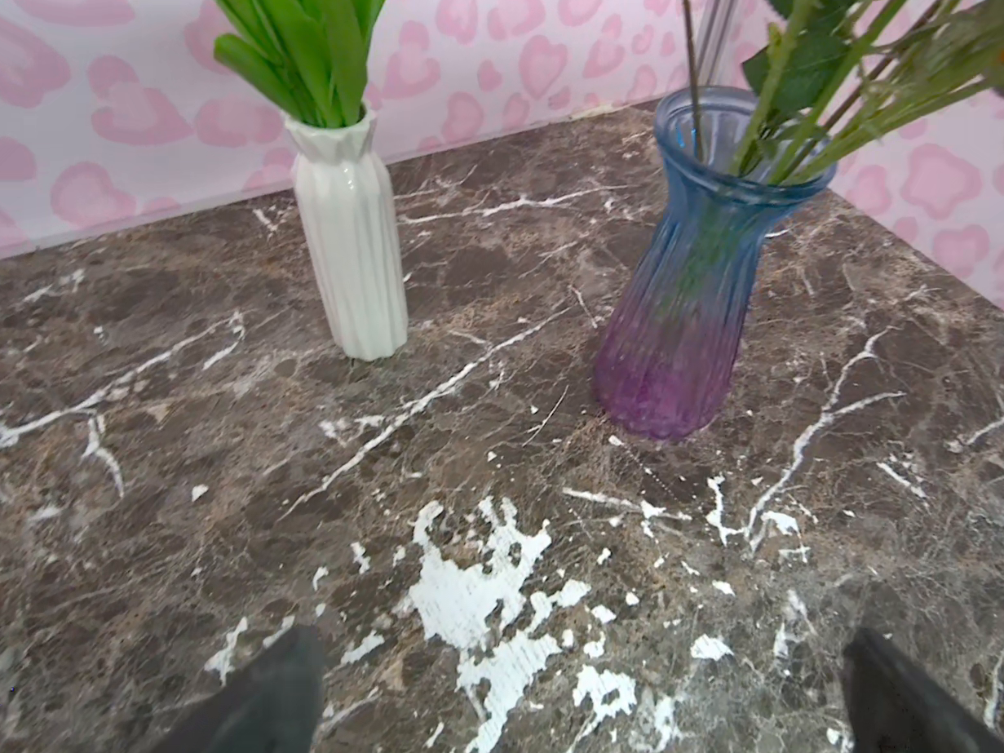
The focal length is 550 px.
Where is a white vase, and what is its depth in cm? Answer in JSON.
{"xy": [339, 171], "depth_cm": 33.0}
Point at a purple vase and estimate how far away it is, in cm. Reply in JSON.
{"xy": [671, 334], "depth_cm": 35.8}
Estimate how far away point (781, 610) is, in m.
0.362
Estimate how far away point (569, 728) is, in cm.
30.5
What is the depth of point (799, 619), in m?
0.359
